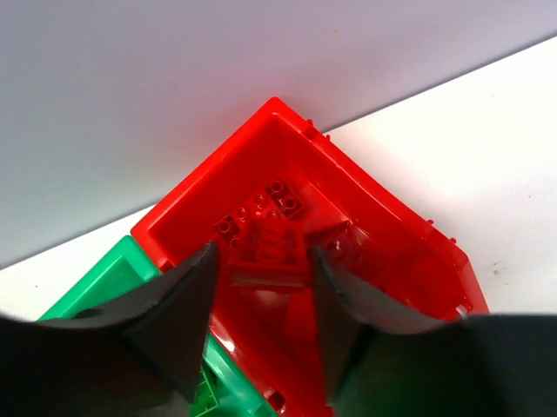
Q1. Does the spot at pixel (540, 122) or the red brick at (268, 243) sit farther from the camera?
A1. That's the spot at pixel (540, 122).

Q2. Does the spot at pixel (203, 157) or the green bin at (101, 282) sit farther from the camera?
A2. That's the spot at pixel (203, 157).

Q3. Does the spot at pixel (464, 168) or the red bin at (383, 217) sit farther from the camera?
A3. That's the spot at pixel (464, 168).

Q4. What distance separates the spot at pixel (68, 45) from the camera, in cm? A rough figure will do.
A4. The depth is 13 cm.

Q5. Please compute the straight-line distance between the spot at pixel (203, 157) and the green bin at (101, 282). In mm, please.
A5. 106 mm

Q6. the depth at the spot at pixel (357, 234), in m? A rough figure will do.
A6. Estimated at 0.23 m.

